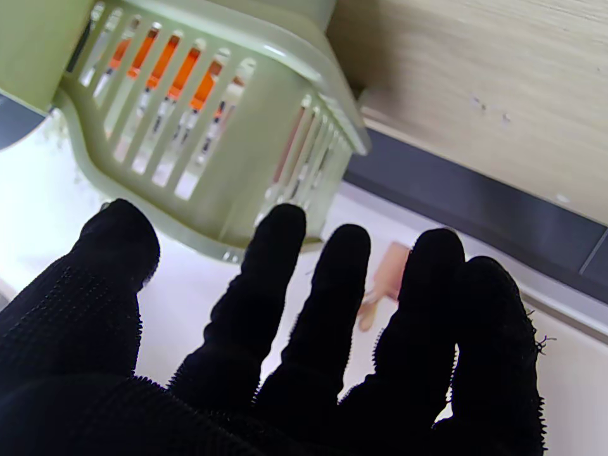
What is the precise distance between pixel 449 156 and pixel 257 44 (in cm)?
37.5

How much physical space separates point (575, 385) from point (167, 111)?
1.979 ft

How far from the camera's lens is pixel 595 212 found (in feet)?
1.44

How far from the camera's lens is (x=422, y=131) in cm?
45.3

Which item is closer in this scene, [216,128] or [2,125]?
[216,128]

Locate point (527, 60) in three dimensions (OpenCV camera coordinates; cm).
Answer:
(13.4, -10.1, 22.1)

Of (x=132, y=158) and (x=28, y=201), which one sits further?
(x=28, y=201)

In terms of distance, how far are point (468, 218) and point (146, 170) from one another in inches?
18.79

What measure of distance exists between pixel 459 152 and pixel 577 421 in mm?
395

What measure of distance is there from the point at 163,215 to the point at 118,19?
0.500 feet

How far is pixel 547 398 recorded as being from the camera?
49.9 cm

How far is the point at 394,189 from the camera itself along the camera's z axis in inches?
23.36

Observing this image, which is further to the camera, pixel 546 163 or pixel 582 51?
pixel 546 163

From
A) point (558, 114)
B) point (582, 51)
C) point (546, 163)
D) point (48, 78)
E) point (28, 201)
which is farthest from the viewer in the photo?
point (28, 201)

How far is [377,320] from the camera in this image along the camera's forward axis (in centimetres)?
59.6

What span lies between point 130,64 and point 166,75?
0.110 feet

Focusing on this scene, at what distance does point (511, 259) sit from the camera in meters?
0.53

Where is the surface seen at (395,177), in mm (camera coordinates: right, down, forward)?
(151, -83, 593)

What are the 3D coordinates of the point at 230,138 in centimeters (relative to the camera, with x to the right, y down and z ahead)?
(-4.7, -5.7, 21.9)

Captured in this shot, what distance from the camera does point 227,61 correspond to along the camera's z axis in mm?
223

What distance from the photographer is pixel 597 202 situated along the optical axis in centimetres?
40.3

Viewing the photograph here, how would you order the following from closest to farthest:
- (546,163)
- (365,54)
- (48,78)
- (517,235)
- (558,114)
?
(48,78)
(558,114)
(365,54)
(546,163)
(517,235)

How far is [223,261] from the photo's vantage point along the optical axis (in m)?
0.22
